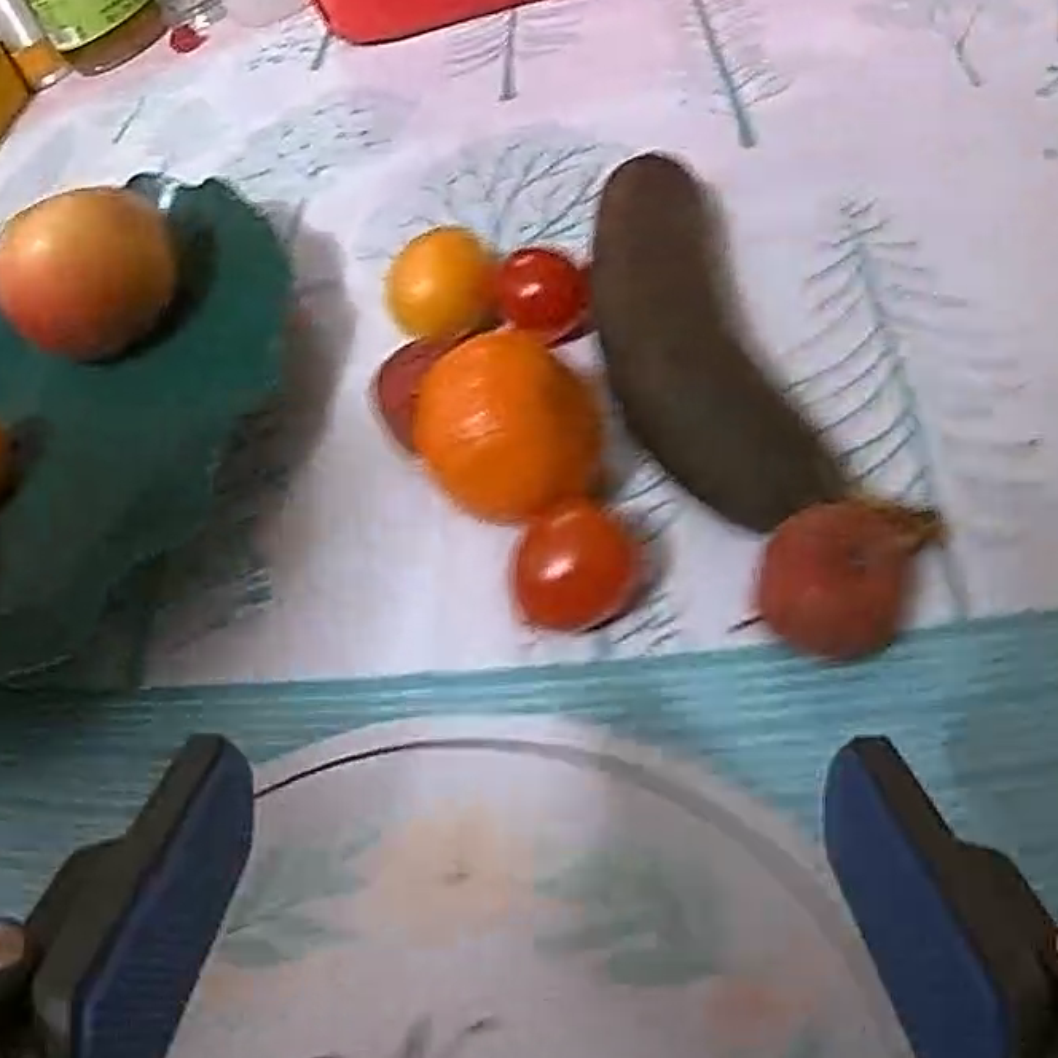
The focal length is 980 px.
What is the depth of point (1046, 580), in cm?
19.8
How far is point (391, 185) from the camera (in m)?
0.35
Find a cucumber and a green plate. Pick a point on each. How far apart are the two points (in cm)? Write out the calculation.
Cucumber: at (706, 411), depth: about 21.5 cm
Green plate: at (121, 440), depth: about 29.9 cm
Gap in the image plane: about 17.4 cm
Depth gap = 29.9 - 21.5 = 8.4 cm
Straight-line distance = sqrt(gap in the image plane^2 + depth gap^2) = sqrt(17.4^2 + 8.4^2) = 19.3 cm
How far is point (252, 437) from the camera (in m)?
0.29
